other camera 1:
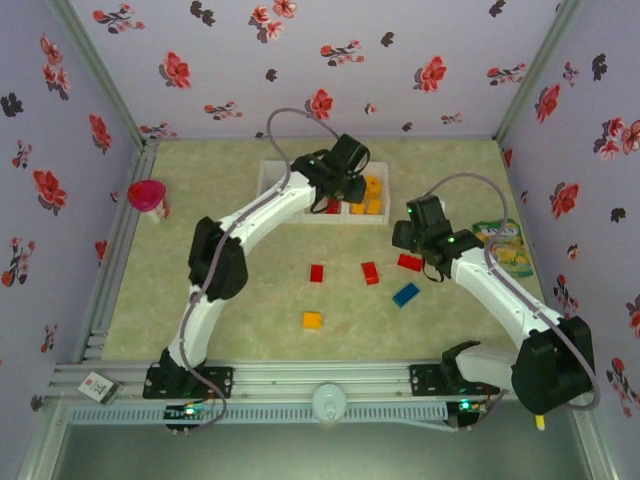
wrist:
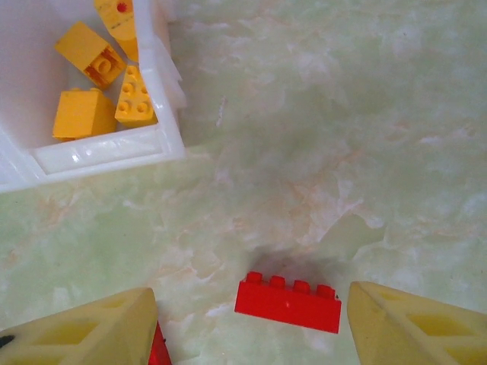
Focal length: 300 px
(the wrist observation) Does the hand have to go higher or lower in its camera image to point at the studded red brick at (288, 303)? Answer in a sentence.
Seen from the hand camera, aiming at the studded red brick at (288, 303) calls for a shift down.
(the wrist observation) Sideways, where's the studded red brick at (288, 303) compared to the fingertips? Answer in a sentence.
Lining my fingers up with the studded red brick at (288, 303) takes a sideways move of 1.0 inches right.
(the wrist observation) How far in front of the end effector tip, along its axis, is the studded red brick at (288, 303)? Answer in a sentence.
The forward offset of the studded red brick at (288, 303) from the gripper's fingertips along the gripper's pointing direction is 2.6 inches.
